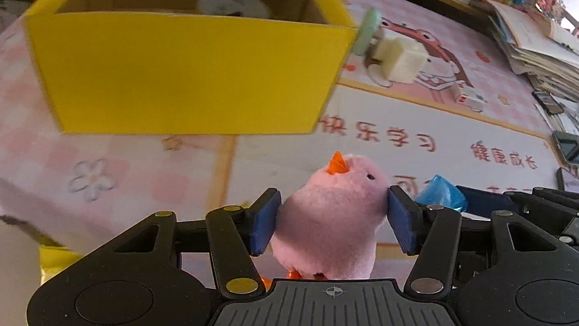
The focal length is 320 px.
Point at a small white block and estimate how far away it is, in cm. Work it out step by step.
Pixel: (406, 57)
Edges: (391, 80), (415, 40)
Size in pixels = √((415 − 391)² + (80 − 40)²) = 47 px
True size ≈ 6.0 cm
Depth = focal length × true size ÷ size in pixels = 320 × 6.0 ÷ 47 = 40.9 cm
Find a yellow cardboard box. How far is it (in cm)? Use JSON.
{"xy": [127, 57], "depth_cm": 17.1}
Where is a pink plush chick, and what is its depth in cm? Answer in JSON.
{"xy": [328, 223], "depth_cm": 12.4}
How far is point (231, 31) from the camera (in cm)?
18.5
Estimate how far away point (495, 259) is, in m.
0.069
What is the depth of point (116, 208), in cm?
18.1
